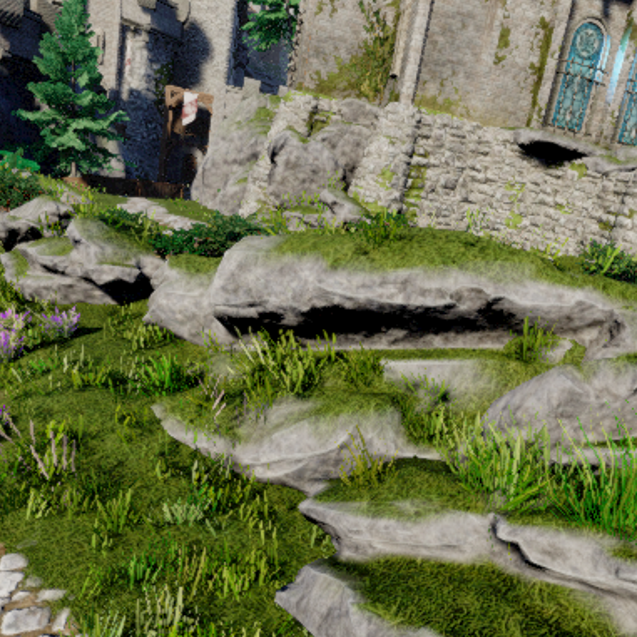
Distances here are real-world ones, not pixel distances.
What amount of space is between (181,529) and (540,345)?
5.59 metres

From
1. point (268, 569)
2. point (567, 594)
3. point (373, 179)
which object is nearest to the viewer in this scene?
point (567, 594)

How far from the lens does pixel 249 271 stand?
31.7ft

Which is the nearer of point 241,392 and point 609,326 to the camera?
point 609,326

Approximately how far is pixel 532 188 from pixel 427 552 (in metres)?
15.9

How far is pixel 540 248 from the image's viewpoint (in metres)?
17.3

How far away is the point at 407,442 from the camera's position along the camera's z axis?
7.26 metres

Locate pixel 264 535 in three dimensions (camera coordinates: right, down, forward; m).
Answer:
(-0.63, 2.76, 7.01)

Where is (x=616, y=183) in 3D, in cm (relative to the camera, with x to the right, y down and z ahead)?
(935, -424, 1561)

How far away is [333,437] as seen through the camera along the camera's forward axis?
286 inches

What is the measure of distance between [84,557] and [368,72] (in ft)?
62.1

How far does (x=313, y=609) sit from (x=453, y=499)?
1.56m

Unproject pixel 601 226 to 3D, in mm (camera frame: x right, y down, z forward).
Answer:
(8987, -2916, 15897)

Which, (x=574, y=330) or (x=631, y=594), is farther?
(x=574, y=330)

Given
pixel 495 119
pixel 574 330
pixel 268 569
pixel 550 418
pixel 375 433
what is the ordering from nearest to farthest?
pixel 550 418, pixel 268 569, pixel 375 433, pixel 574 330, pixel 495 119

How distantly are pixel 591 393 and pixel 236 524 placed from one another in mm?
4679

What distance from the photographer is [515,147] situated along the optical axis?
58.2ft

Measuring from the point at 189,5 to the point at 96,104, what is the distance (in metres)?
26.0

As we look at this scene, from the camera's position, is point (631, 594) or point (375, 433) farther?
point (375, 433)

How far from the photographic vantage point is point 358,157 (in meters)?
19.0

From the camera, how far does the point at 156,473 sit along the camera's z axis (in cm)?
788

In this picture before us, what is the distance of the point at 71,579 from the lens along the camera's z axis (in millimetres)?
6043

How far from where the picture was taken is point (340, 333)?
9.36 metres
